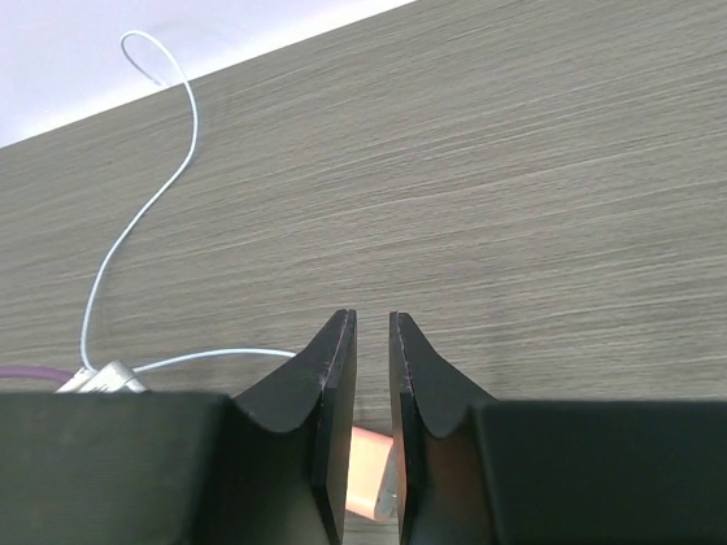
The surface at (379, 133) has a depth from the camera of 39.0 centimetres.
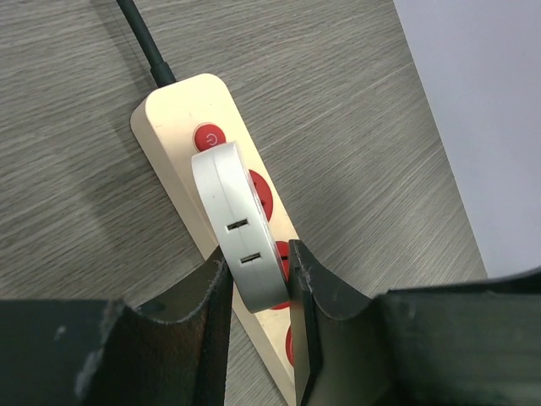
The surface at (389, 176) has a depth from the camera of 28.8 centimetres.
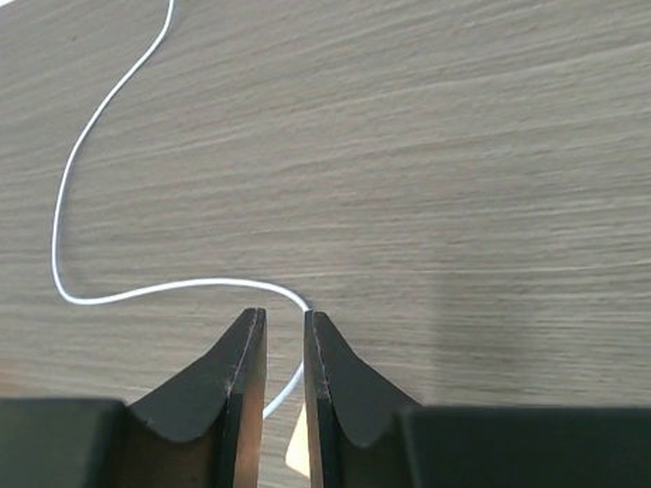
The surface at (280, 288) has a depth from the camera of 29.4 centimetres.
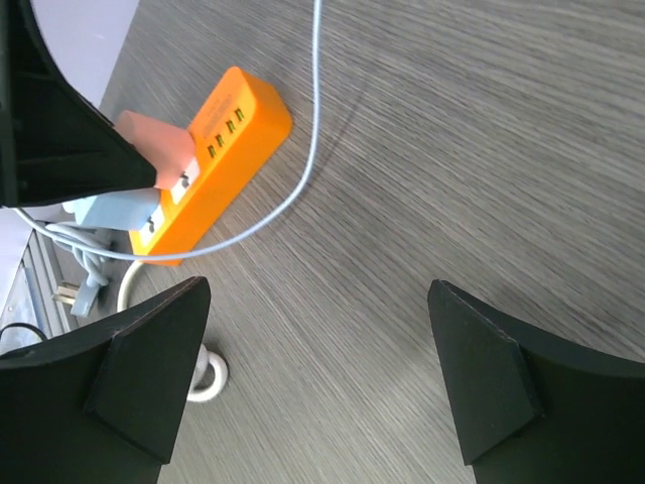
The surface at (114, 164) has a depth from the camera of 22.4 centimetres.
